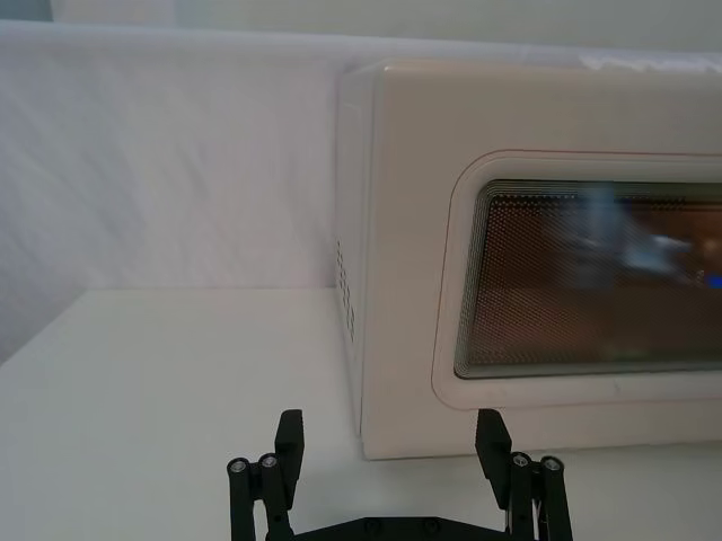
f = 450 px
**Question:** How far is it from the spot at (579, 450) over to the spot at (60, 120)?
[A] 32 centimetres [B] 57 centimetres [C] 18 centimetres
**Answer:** B

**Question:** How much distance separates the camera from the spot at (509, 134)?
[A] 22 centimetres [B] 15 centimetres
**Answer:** A

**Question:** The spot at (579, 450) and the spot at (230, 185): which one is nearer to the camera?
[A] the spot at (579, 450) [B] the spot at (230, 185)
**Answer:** A

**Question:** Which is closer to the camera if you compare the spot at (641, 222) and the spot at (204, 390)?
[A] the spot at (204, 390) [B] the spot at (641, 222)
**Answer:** B

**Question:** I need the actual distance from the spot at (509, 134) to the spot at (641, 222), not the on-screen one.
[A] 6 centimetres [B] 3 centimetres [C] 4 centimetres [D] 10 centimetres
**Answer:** D

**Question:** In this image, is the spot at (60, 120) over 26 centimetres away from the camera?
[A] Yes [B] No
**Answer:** A

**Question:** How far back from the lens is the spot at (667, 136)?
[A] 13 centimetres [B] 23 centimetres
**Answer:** B

